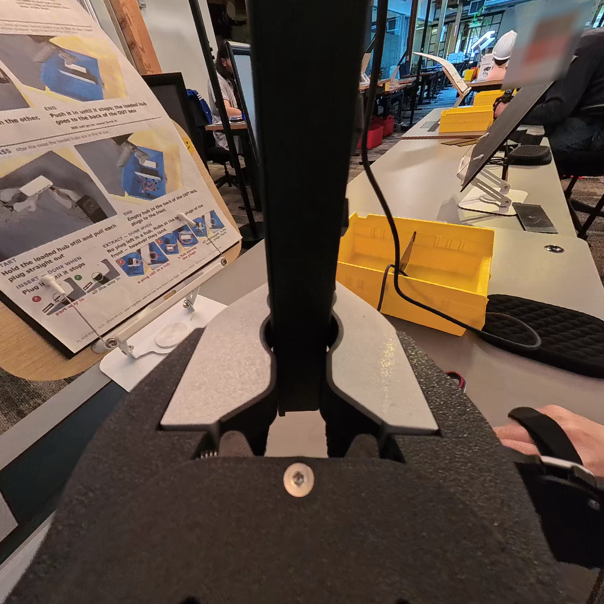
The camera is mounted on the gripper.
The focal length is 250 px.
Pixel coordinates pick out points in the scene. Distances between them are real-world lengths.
Work out how far the spot at (x=80, y=310) is from the spot at (x=124, y=503). Tell me briefly. -> approx 330 millimeters
Compared to the spot at (x=124, y=503), how much farther from the lens is the spot at (x=301, y=377)? Tell me briefly. -> By about 58 millimeters.
Give me the range from the camera to the spot at (x=387, y=169). Tell me briefly. -> Somewhere near 1264 millimeters.
